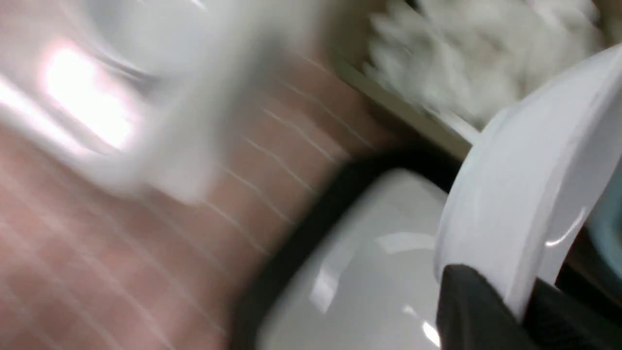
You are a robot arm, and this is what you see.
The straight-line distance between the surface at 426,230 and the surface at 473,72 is 6.2 inches.
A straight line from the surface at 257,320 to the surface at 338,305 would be 3.0 inches long.
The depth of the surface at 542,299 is 3.6 inches.
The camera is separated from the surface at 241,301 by 16.5 inches.
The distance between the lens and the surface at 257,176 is 18.4 inches.
